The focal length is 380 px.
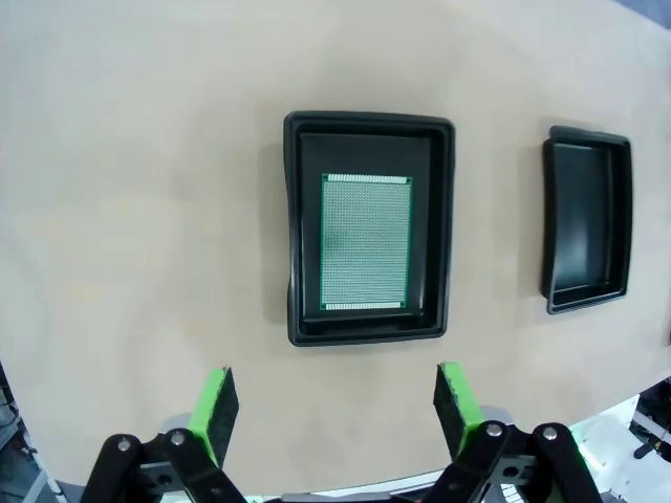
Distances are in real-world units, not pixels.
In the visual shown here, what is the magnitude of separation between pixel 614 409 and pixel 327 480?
597 mm

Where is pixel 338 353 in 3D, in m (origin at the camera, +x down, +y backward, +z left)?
(0.085, -0.333, -0.008)

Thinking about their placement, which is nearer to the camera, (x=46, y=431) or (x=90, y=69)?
(x=90, y=69)

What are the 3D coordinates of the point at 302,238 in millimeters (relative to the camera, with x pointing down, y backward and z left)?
(-17, -302, 21)

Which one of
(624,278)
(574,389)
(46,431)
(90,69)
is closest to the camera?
(90,69)

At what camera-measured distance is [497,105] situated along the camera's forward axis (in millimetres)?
326

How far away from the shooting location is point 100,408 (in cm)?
29.8

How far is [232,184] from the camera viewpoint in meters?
0.29

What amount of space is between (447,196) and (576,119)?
0.723 feet

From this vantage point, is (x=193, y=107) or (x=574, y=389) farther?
(x=574, y=389)

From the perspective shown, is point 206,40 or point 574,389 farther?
point 574,389

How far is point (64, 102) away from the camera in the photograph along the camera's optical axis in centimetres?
24.7

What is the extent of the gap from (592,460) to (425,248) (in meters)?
0.63

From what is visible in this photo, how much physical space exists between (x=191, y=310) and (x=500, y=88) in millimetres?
356

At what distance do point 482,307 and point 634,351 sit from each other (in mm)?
350

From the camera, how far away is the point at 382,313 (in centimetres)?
33.3

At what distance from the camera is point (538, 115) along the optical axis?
1.105 feet

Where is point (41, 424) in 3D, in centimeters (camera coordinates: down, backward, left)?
(17.3, -28.6, 30.1)

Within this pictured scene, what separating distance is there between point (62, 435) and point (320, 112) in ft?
1.31

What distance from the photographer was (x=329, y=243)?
1.029ft

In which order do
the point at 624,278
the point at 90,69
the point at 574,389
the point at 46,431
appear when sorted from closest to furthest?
the point at 90,69, the point at 46,431, the point at 624,278, the point at 574,389

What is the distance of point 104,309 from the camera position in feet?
0.93

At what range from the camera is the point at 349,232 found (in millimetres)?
316
